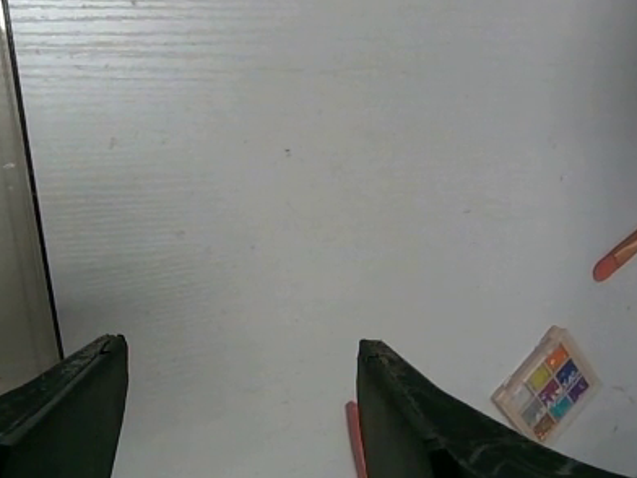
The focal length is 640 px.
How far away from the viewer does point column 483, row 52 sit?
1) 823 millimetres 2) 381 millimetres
2

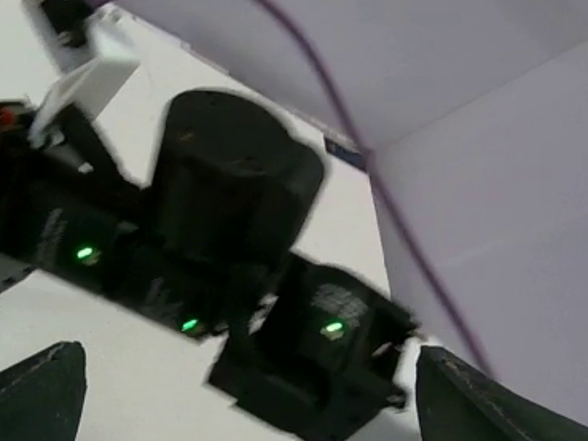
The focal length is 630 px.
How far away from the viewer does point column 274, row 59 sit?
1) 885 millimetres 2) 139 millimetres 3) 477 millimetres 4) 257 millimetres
1

